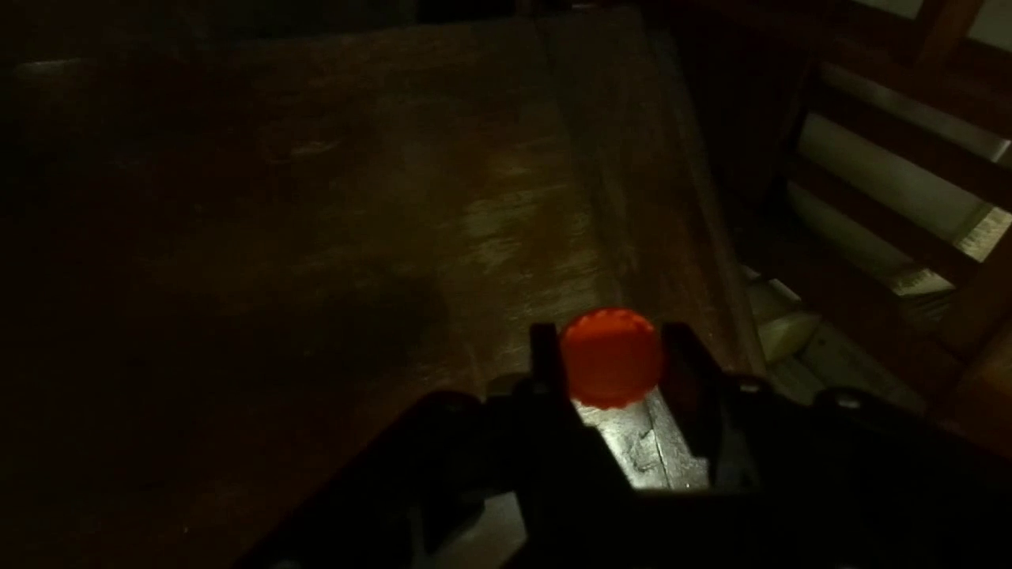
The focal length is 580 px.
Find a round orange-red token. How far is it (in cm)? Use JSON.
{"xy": [609, 342], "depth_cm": 16.8}
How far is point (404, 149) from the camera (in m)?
0.281
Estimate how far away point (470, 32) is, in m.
0.299
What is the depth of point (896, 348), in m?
0.747
